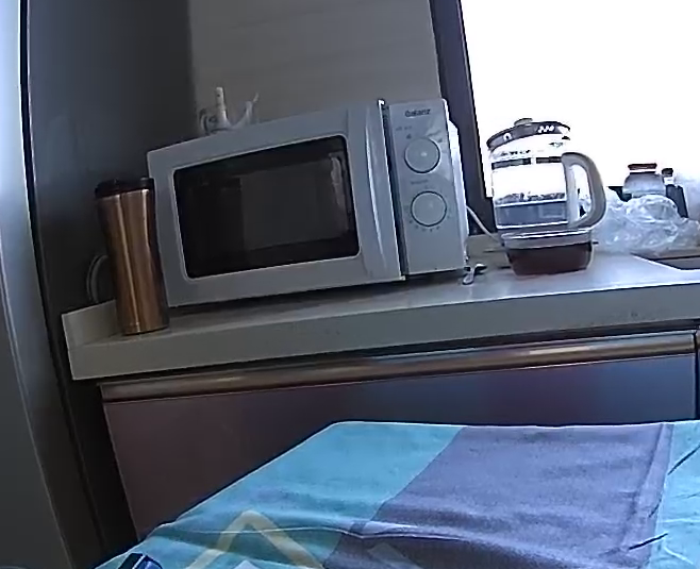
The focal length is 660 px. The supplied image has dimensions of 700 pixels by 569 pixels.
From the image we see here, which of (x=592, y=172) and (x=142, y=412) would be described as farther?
(x=592, y=172)

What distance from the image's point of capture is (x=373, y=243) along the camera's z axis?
864mm

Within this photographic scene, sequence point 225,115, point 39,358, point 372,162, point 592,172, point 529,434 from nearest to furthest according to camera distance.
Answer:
1. point 529,434
2. point 39,358
3. point 372,162
4. point 592,172
5. point 225,115

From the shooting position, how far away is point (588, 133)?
1.295m

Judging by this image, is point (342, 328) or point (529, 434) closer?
point (529, 434)

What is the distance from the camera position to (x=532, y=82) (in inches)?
51.58

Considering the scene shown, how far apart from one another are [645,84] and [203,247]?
965 millimetres

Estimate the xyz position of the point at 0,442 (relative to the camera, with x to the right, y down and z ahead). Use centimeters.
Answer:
(-44.5, 18.1, 72.3)

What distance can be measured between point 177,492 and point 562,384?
0.491 meters

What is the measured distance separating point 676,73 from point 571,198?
1.608 ft

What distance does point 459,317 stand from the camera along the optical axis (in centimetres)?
68.9

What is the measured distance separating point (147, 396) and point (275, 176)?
34.9 centimetres

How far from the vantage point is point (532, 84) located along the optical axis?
130.9cm

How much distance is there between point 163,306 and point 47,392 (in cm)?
19.4

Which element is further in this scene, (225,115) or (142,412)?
(225,115)

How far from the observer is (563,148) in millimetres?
1066

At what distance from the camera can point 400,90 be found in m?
1.243

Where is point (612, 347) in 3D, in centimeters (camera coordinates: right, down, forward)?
(27.8, 6.3, 65.5)

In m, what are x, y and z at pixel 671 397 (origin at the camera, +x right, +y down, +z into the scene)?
(0.351, 0.117, 0.646)

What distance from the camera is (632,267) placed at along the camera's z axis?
2.670 feet

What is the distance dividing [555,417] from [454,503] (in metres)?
0.334

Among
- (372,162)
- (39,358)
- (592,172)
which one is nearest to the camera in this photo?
(39,358)

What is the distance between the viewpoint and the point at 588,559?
289 mm
